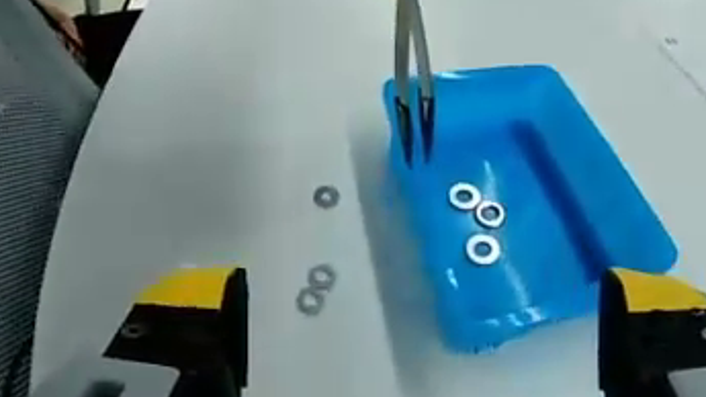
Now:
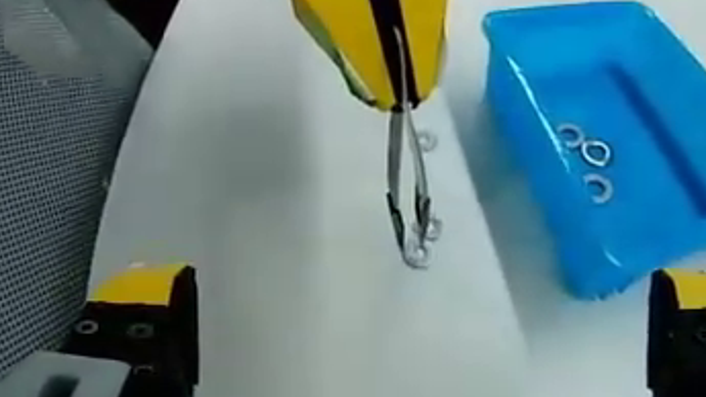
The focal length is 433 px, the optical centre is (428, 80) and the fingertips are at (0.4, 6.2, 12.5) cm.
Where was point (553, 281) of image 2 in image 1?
[434, 336]
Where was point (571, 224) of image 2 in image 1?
[442, 288]
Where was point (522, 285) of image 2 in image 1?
[405, 338]
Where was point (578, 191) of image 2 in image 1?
[462, 253]
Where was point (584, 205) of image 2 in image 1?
[466, 267]
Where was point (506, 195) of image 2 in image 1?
[398, 253]
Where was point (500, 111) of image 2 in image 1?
[399, 172]
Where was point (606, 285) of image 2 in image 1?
[481, 343]
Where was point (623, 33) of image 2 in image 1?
[531, 96]
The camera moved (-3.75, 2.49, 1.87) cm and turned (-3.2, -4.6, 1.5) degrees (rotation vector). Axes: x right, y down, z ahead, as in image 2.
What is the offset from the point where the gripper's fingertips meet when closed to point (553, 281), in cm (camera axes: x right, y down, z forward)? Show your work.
Same point in image 1: (434, 336)
Lens distortion: too large to triangulate
Depth by eye ≈ 18.3 cm
Right of the camera ≈ 5.9 cm
Down from the camera ≈ 9.5 cm
From the fingertips = (right, down, depth) − fingertips = (5.9, 9.5, 18.3) − (0.4, 6.2, 12.5) = (5.5, 3.3, 5.8) cm
Between the fingers? no
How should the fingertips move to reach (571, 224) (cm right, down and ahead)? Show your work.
Same point in image 1: (442, 288)
Lens distortion: too large to triangulate
Depth by eye ≈ 17.0 cm
Right of the camera ≈ 6.1 cm
Down from the camera ≈ 6.1 cm
From the fingertips = (right, down, depth) − fingertips = (6.1, 6.1, 17.0) − (0.4, 6.2, 12.5) = (5.7, -0.1, 4.5) cm
Between the fingers? no
